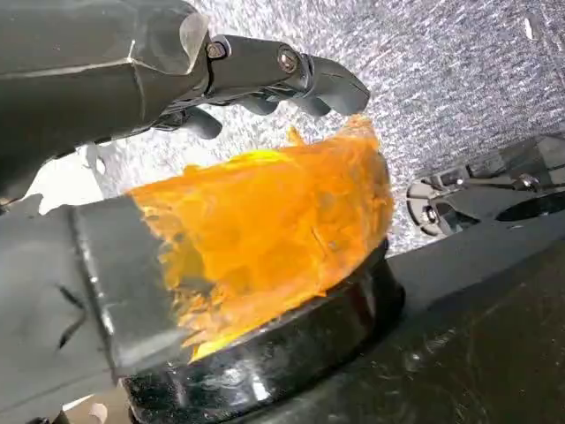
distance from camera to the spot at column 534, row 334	12.3 cm.
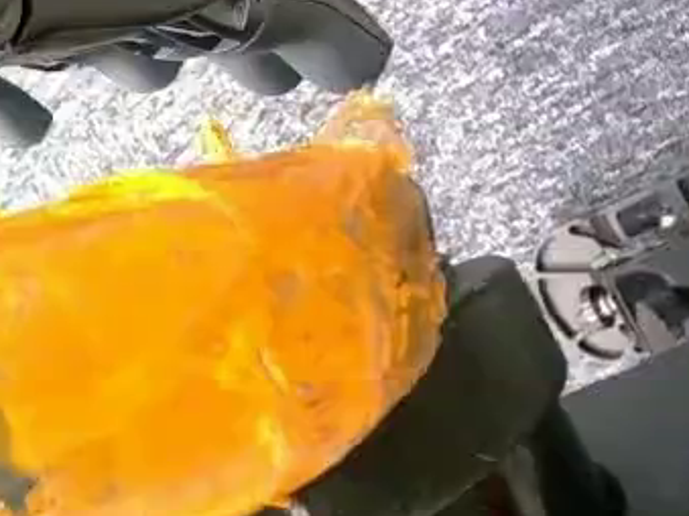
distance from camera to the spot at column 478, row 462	9.2 cm.
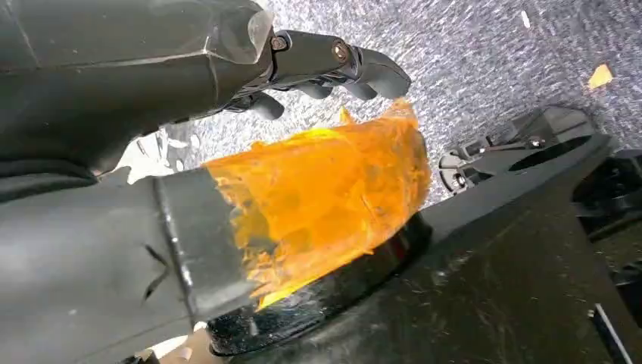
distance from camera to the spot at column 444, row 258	11.1 cm.
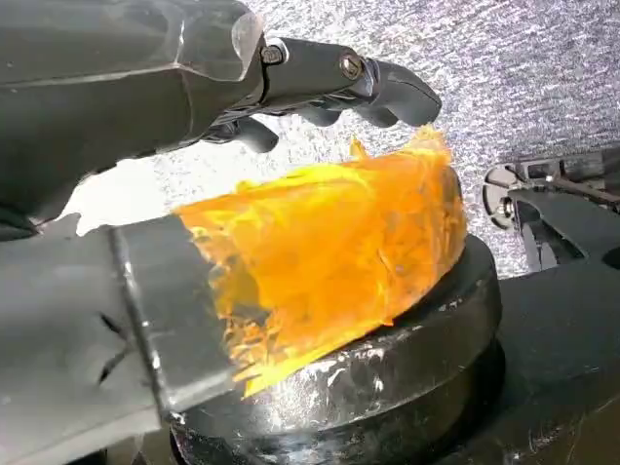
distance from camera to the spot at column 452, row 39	52.7 cm.
